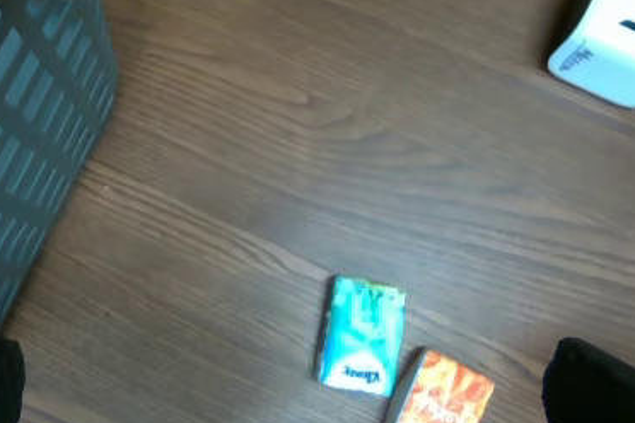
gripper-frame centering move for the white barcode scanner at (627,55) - 0.261 meters to the right; 0.033 meters down
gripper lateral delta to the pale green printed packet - 0.061 meters to the right
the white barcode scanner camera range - 0.411 meters
